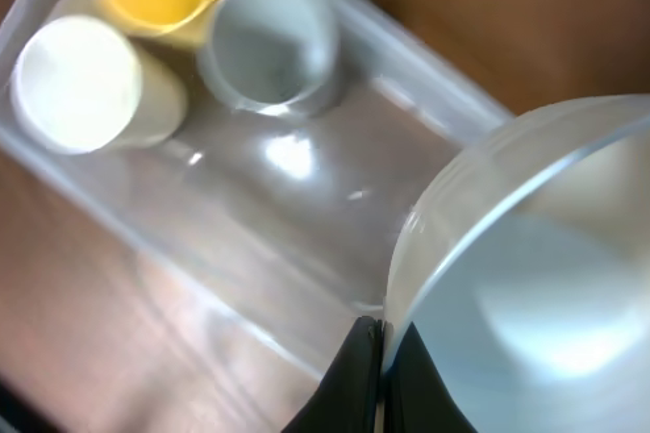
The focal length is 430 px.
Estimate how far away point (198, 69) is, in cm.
33.7
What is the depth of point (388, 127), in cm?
33.4
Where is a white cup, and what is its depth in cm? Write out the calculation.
Position in the image: (98, 95)
Edges: (54, 150), (132, 45)
Size in pixels = √((132 − 54)² + (150 − 45)²) = 131 px
True size ≈ 7.9 cm
Distance = focal length × true size / size in pixels = 430 × 7.9 / 131 = 25.9 cm
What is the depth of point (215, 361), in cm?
35.0
